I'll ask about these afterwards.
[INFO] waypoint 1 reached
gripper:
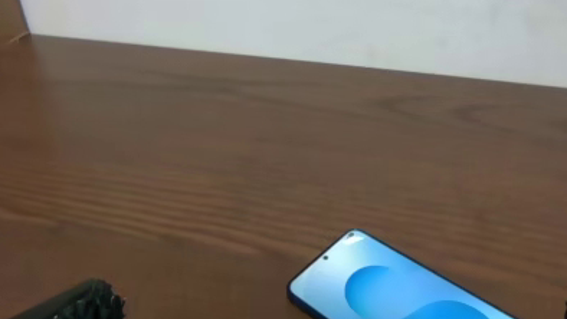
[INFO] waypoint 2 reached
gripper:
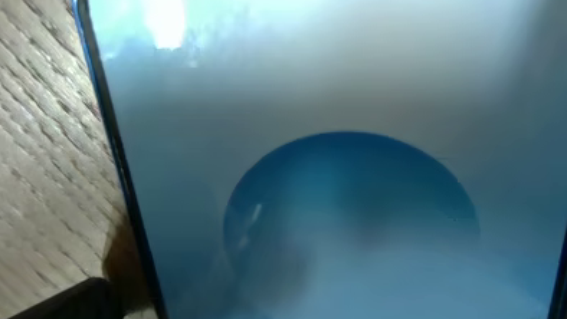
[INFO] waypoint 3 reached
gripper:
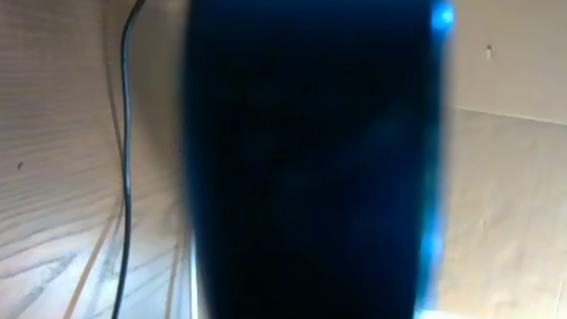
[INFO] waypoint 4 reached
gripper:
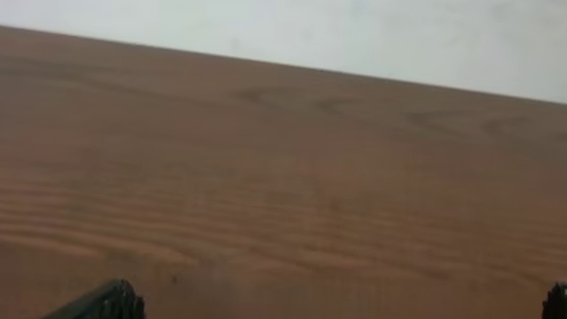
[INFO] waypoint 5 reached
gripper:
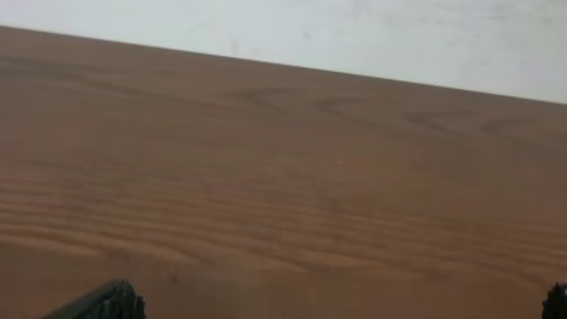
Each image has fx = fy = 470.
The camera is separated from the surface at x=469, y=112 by 0.56 meters.
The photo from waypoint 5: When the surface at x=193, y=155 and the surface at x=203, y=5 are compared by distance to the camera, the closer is the surface at x=193, y=155.
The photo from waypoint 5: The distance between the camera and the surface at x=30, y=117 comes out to 0.44 meters.
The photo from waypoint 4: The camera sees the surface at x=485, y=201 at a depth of 0.41 meters.
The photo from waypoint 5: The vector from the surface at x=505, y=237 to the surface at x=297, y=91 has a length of 0.29 meters.
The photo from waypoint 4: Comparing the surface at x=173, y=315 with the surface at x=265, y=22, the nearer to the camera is the surface at x=173, y=315.
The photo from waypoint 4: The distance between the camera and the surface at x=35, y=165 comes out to 0.39 meters.
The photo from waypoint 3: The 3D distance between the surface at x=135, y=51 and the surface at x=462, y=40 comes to 0.64 meters.
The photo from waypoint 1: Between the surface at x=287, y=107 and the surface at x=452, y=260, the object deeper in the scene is the surface at x=287, y=107.
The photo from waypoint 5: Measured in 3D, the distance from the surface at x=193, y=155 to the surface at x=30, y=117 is 0.15 meters.
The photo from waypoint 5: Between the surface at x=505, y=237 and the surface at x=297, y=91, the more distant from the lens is the surface at x=297, y=91.
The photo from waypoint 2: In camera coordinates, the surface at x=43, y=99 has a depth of 0.08 meters.
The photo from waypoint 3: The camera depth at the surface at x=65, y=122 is 0.33 meters.
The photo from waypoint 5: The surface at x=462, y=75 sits 0.61 meters from the camera.
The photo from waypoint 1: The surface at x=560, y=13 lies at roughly 0.50 meters from the camera.
